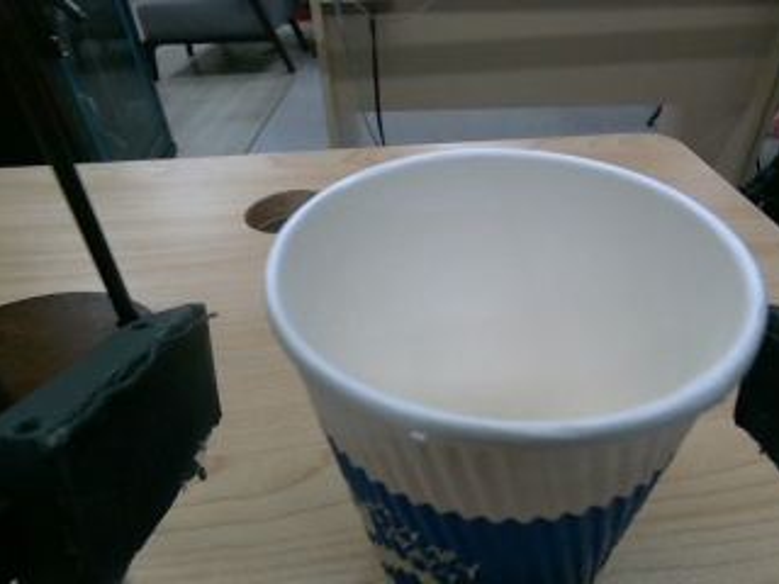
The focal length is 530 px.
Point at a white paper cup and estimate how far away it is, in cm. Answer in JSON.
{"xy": [514, 366], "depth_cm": 13.0}
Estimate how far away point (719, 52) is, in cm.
135.8
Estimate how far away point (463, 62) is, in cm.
132.6
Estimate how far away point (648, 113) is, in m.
2.234
